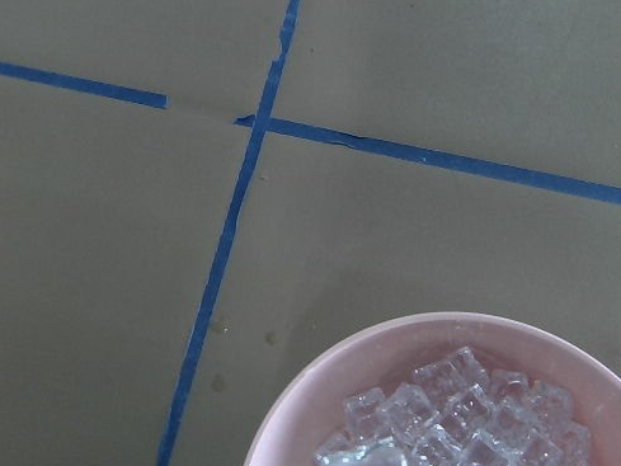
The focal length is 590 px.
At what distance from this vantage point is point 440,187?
37.6 centimetres

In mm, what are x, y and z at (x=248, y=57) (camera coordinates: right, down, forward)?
(-44, -124, 413)

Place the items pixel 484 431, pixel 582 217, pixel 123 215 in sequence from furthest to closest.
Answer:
pixel 123 215, pixel 582 217, pixel 484 431

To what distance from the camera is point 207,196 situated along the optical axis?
0.40 meters

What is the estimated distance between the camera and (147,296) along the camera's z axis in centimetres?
40.0

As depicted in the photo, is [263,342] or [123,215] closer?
[263,342]

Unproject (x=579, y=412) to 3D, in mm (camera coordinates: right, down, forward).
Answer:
(138, 92, 299)

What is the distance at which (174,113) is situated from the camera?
0.42 meters

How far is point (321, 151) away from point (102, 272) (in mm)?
172

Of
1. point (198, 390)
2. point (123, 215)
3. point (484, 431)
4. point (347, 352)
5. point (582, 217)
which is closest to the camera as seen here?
point (347, 352)

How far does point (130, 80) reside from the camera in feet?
1.40

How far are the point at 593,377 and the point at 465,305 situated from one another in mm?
106

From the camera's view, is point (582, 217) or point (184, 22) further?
point (184, 22)

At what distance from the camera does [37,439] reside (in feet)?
1.31

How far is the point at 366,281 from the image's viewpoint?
0.38m

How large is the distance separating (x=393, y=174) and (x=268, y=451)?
18.7cm

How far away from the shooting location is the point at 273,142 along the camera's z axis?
1.314ft

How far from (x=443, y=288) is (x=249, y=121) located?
0.17 meters

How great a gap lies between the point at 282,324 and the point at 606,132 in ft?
0.78

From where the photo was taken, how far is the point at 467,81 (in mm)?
382

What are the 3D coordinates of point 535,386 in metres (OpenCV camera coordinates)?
(0.119, 0.082, 0.311)

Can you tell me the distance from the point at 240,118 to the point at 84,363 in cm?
19.7

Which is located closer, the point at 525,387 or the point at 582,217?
the point at 525,387
